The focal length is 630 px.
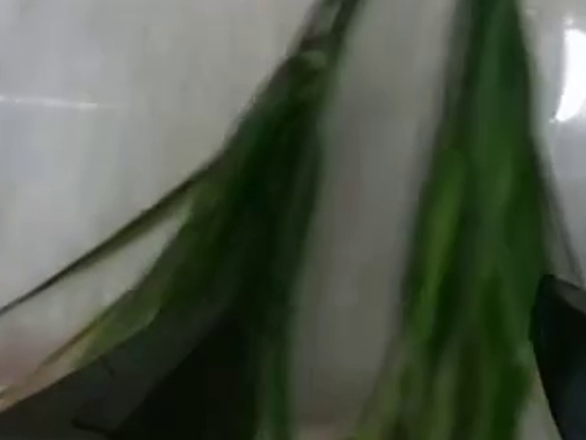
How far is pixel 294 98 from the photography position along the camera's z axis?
15.0 centimetres

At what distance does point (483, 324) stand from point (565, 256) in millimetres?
25

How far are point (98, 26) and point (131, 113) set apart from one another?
2.3 cm

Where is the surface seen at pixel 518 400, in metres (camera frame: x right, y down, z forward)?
(0.053, 0.042, 0.145)

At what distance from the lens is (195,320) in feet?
0.291

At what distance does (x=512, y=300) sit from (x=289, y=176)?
0.196ft

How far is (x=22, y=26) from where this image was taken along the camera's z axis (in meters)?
0.160

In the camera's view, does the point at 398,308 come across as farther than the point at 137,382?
Yes

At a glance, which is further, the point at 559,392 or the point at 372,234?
the point at 372,234

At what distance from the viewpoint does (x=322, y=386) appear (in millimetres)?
158

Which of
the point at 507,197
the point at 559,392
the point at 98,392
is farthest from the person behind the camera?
the point at 507,197

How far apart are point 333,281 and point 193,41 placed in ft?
0.221

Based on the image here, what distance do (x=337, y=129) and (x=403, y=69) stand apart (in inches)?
0.83

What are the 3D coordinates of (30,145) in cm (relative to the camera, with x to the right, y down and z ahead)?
(-6.6, -1.9, 16.3)

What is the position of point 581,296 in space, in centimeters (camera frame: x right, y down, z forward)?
(4.4, 1.2, 9.4)

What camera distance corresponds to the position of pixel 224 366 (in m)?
0.091

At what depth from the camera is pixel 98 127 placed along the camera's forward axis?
16.0 cm

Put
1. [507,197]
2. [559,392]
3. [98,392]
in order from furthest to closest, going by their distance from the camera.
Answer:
[507,197] > [559,392] > [98,392]

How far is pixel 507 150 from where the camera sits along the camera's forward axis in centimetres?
14.1

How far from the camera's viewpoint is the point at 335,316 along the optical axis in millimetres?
155

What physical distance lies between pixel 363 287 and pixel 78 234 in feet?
0.240

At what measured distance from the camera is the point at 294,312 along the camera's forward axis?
0.515ft

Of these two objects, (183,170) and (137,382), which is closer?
(137,382)
